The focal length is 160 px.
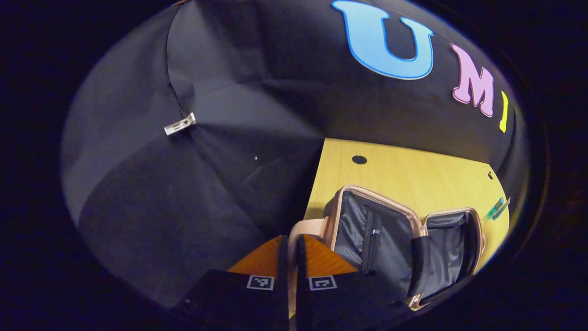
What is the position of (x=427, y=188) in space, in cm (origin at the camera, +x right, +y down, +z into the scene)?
(47.5, 9.5, 40.3)

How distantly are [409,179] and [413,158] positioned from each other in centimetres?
13.3

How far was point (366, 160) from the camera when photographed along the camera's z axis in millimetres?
542

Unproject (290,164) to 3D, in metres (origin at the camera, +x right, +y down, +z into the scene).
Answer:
(-0.013, -0.006, 0.597)

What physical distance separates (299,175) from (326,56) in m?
0.486

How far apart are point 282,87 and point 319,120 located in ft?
0.605

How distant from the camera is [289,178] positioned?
1.949 ft

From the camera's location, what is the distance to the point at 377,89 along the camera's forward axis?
1.216 ft

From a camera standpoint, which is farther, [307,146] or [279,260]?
[307,146]

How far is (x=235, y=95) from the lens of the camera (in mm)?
417

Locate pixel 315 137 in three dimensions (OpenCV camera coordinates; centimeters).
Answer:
(7.9, -12.0, 59.1)

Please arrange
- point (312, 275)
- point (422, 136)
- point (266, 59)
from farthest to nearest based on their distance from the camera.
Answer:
point (422, 136)
point (266, 59)
point (312, 275)

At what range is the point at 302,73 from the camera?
39.3 centimetres

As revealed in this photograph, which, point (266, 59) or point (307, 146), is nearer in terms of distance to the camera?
point (266, 59)

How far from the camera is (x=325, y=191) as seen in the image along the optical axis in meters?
0.456

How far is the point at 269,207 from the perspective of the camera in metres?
0.515

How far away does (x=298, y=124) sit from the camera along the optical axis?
1.765 feet

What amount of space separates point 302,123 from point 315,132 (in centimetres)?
6.4

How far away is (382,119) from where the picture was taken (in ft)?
1.501

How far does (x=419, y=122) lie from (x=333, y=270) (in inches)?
23.22

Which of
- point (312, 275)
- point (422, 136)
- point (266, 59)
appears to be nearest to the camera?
point (312, 275)

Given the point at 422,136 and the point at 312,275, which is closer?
the point at 312,275

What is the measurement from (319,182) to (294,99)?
314 mm
